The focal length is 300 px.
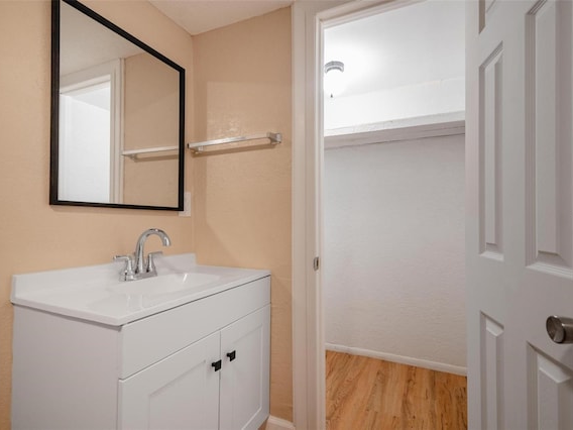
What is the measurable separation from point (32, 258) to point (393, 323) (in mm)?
2351

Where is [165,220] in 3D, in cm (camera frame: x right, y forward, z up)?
(-65, 161, -3)

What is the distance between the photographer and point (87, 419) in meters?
0.84

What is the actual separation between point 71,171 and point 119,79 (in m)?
0.49

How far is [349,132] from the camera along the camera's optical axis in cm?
235

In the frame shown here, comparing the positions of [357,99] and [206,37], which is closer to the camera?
[206,37]

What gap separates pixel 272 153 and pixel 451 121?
1.33 metres

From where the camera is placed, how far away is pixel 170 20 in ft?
5.38

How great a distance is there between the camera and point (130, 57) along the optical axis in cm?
141

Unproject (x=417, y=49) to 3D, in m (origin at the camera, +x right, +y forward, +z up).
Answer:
(0.81, 1.85, 1.02)

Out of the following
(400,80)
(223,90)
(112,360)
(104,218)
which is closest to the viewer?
(112,360)

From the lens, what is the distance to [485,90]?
0.89 metres

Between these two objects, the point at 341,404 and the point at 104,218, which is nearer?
the point at 104,218

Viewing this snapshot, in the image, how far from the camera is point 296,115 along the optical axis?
150 cm

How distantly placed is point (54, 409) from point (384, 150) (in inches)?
95.9

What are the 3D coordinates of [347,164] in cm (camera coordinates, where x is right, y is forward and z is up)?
(53, 261, 44)

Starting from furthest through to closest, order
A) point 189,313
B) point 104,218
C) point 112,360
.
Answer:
point 104,218, point 189,313, point 112,360

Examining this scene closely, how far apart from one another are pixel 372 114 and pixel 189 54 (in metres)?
1.47

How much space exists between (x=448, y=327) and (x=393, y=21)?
6.88ft

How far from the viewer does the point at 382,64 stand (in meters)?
2.04

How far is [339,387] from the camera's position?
6.81 feet

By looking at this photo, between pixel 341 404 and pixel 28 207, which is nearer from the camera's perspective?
pixel 28 207

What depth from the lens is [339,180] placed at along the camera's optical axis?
2.65 metres
